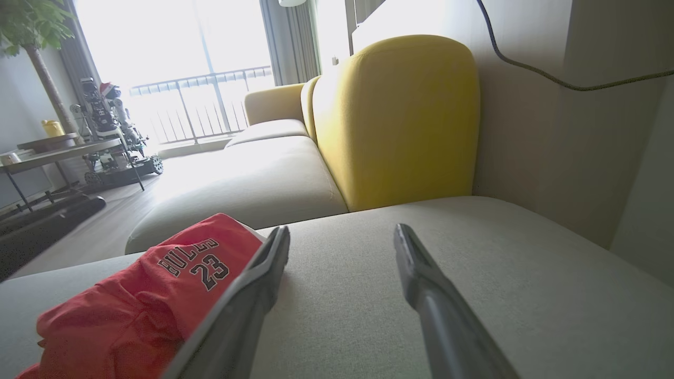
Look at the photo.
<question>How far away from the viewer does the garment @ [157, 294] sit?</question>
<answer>22.7 centimeters</answer>
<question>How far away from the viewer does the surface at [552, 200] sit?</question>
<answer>42.8 centimeters</answer>
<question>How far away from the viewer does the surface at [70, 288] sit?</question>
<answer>36.6 centimeters</answer>
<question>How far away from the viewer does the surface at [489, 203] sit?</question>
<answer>47.7 centimeters</answer>
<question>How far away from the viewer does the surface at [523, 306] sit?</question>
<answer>24.9 centimeters</answer>
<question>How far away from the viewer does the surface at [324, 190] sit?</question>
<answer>70.1 centimeters</answer>
